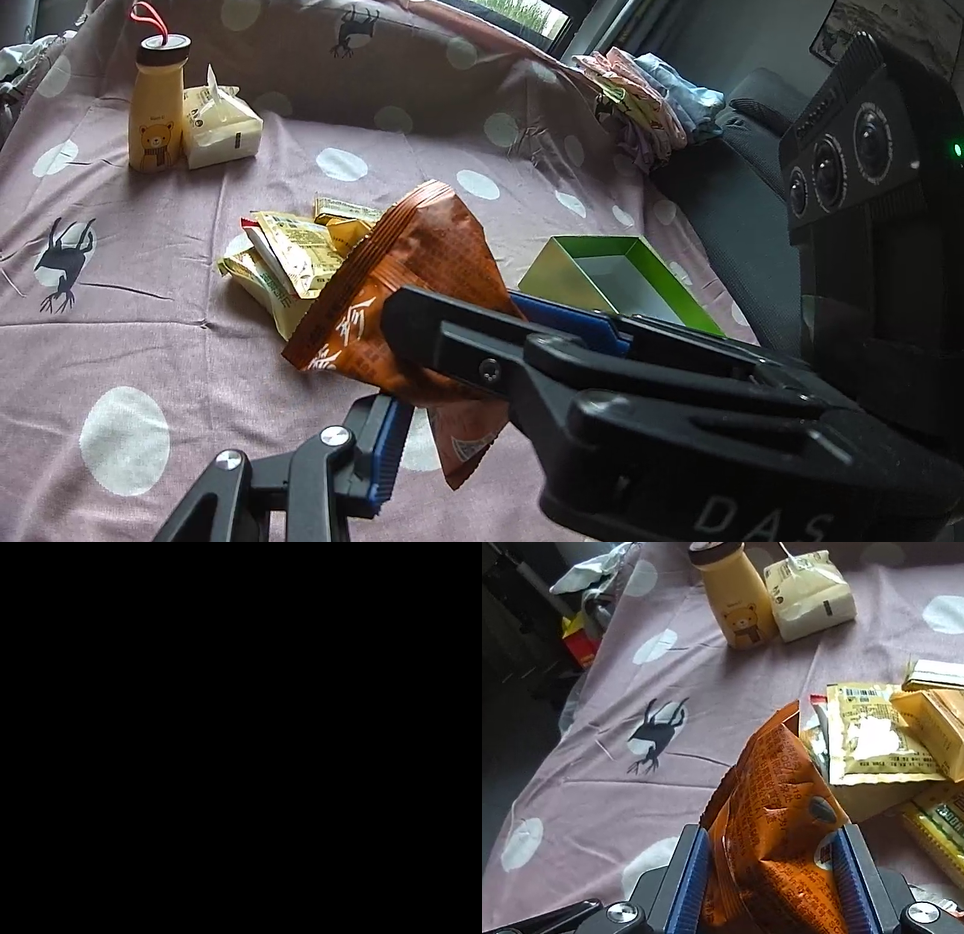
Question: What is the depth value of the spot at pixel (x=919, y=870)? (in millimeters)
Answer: 225 mm

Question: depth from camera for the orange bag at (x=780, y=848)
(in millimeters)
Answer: 105 mm

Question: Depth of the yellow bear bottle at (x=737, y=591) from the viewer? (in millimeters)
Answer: 429 mm

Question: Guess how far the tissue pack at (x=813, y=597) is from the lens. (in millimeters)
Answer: 412 mm

